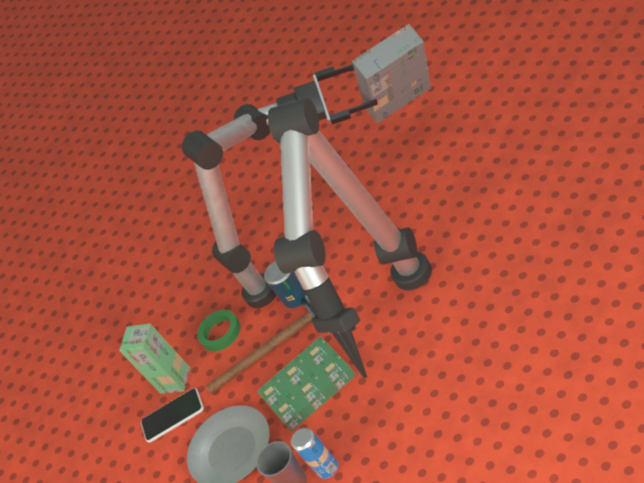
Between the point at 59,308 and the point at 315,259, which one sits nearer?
the point at 315,259

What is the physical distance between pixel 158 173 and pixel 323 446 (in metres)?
1.253

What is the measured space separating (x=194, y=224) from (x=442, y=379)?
0.978 meters

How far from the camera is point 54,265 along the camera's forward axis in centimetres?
358.4

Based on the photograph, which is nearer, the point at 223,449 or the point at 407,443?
the point at 407,443

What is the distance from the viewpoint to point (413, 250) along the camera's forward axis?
288.1 centimetres

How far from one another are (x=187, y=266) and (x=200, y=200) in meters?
0.237

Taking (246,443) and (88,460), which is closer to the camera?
(246,443)

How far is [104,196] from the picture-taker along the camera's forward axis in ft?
12.085

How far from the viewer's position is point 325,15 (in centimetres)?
377.1

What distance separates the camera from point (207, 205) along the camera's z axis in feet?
9.610

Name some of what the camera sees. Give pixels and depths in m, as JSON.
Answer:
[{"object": "phone", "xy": [171, 414], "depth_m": 3.017}, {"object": "book", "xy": [306, 383], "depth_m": 2.861}]

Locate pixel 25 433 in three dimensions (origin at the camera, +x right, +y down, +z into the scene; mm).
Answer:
(-755, 489, 3206)

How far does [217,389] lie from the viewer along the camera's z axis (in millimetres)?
3005

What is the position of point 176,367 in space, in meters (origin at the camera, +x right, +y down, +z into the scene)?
(-0.351, 0.305, 3.045)

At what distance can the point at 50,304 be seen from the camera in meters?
3.483

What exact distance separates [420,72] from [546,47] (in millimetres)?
421

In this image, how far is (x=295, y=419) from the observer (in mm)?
2827
